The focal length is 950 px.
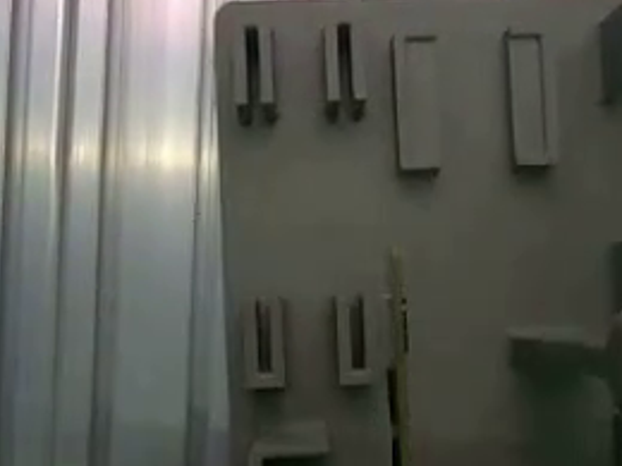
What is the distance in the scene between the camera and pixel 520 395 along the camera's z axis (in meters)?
0.38

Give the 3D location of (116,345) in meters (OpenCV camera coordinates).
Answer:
(-0.080, 0.047, 0.392)

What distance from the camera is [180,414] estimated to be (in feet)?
1.28

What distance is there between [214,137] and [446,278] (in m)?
0.11

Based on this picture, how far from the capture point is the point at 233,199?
0.39 metres

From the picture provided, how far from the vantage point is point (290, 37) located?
395mm

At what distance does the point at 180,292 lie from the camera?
1.292ft

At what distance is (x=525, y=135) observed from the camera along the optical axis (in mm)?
384

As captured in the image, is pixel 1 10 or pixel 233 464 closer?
pixel 233 464

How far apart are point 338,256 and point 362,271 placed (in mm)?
11

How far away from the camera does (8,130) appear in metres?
0.40

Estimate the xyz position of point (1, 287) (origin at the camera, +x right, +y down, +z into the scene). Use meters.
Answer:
(-0.127, 0.023, 0.394)

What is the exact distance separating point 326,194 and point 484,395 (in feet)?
0.34

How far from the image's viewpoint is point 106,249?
39.6 centimetres

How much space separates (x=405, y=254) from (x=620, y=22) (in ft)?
0.41

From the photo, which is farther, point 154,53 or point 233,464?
point 154,53

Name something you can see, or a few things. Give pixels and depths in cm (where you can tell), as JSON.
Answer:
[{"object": "ram", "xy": [405, 450]}, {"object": "plate", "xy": [546, 424], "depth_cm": 38.2}]
